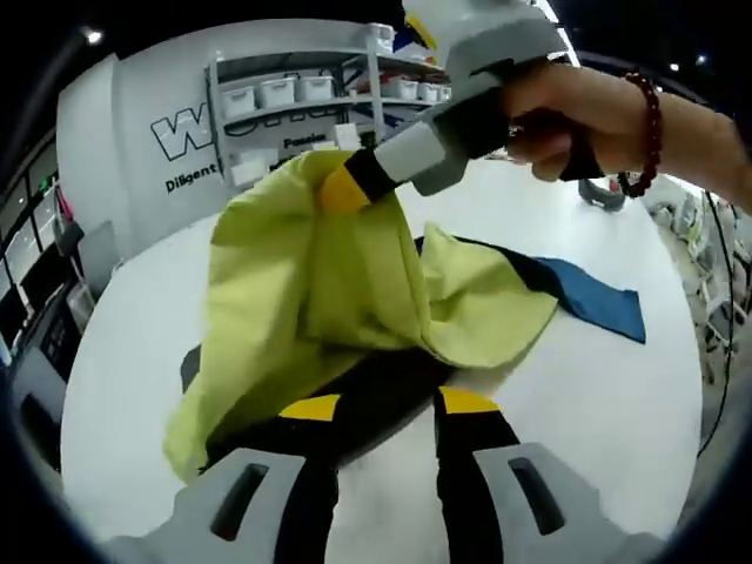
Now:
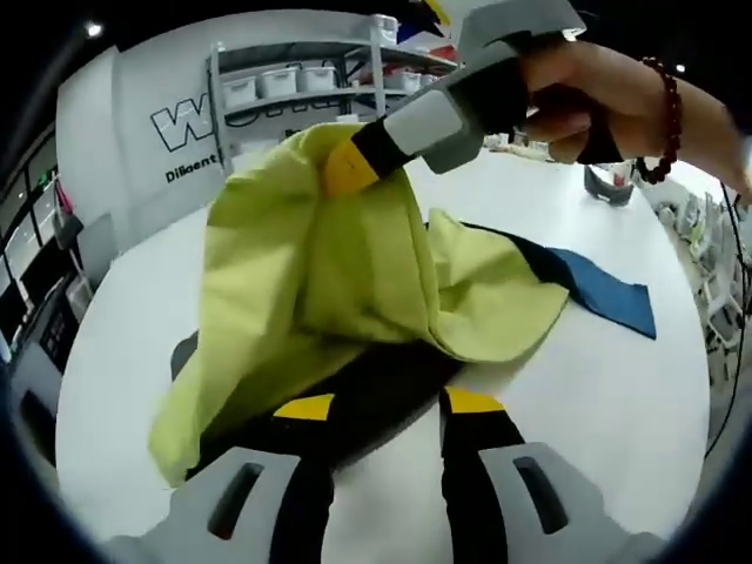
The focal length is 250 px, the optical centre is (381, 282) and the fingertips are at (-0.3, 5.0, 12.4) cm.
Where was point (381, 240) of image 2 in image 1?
[375, 258]
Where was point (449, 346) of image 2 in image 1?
[441, 353]
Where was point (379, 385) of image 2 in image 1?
[378, 389]
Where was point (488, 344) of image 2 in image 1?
[479, 351]
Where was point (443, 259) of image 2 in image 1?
[435, 273]
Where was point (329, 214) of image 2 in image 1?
[327, 232]
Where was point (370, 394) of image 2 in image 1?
[369, 397]
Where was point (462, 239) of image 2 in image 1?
[455, 253]
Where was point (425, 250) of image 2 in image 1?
[416, 269]
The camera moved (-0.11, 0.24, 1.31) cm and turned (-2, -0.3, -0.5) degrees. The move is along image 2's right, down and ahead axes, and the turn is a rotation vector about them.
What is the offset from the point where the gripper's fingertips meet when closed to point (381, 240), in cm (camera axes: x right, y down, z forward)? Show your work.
In image 1: (375, 258)
Lens distortion: small
Without the rotation = (375, 258) rotated by (2, 0.3, 0.5) degrees = (377, 249)
Parallax in y = 249 − 240 = 9 px, too small to triangulate
Depth ≈ 13.4 cm
Right of the camera = (x − centre x) × depth ÷ focal length = (381 − 381) × 13.4 ÷ 250 = 0.0 cm
Down from the camera = (y − centre y) × depth ÷ focal length = (240 − 282) × 13.4 ÷ 250 = -2.3 cm
Offset = (right, down, depth) − fingertips = (0.0, -2.3, 13.4) − (-0.3, 5.0, 12.4) = (0.3, -7.3, 1.0) cm
Would closing now pinch that exact spot? no
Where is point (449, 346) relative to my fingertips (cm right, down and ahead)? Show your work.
In image 1: (441, 353)
Lens distortion: small
Without the rotation = (441, 353) rotated by (2, 0.3, 0.5) degrees = (441, 344)
Parallax in x = 441 − 449 = -8 px, too small to triangulate
Depth ≈ 16.3 cm
Right of the camera ≈ 4.7 cm
Down from the camera ≈ 4.4 cm
Offset = (right, down, depth) − fingertips = (4.7, 4.4, 16.3) − (-0.3, 5.0, 12.4) = (5.0, -0.6, 3.9) cm
Would closing now pinch that exact spot? no
